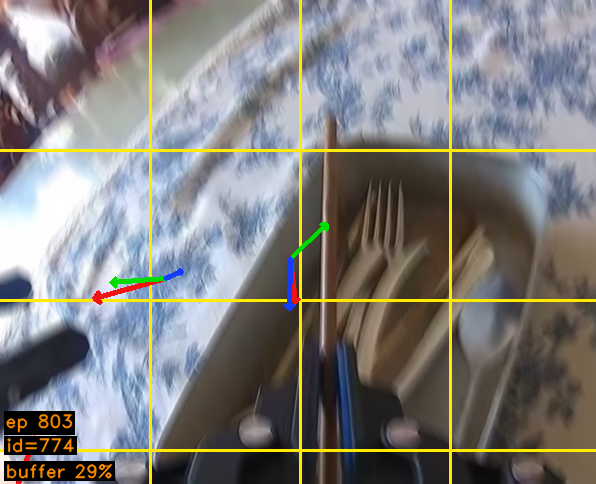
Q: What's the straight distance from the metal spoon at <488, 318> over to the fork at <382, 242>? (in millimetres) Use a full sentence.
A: The metal spoon at <488, 318> and the fork at <382, 242> are 78 millimeters apart.
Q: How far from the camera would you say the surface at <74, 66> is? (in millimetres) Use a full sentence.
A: The distance between the lens and the surface at <74, 66> is 1453 millimeters.
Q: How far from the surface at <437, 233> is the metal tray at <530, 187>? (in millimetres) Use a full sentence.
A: The metal tray at <530, 187> and the surface at <437, 233> are 65 millimeters apart.
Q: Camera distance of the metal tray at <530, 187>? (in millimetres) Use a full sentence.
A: The distance between the lens and the metal tray at <530, 187> is 170 millimeters.
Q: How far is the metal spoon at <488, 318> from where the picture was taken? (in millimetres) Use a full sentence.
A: The depth of the metal spoon at <488, 318> is 174 millimeters.
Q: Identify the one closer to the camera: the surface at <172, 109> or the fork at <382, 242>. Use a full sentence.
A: Comparing the surface at <172, 109> with the fork at <382, 242>, the nearer to the camera is the fork at <382, 242>.
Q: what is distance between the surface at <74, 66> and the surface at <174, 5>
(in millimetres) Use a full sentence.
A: Measured point to point, the surface at <74, 66> and the surface at <174, 5> are 520 millimeters apart.
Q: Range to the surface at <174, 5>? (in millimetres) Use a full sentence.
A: The picture puts the surface at <174, 5> at a depth of 1376 millimeters.
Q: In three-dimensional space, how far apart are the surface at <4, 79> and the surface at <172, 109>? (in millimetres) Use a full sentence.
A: Measured in 3D, the distance from the surface at <4, 79> to the surface at <172, 109> is 1623 millimeters.
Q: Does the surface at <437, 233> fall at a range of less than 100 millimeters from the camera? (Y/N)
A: N
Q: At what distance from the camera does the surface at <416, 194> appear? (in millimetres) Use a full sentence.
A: The camera sees the surface at <416, 194> at a depth of 228 millimeters.
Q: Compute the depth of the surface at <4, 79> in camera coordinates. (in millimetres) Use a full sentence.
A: The depth of the surface at <4, 79> is 1367 millimeters.
